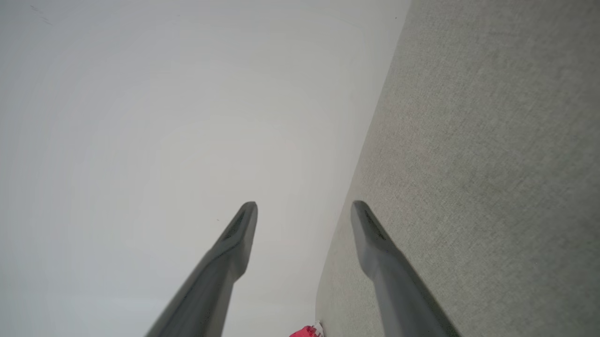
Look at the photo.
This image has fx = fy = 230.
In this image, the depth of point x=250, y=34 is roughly 47 centimeters.
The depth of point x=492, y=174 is 16 centimeters.
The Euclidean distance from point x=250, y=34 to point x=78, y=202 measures 70 centimeters.
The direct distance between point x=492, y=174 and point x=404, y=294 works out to 14 centimeters.
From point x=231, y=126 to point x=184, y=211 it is 31 centimeters.
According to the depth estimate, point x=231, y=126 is 56 centimeters from the camera.
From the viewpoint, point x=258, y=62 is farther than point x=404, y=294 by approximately 43 centimeters.
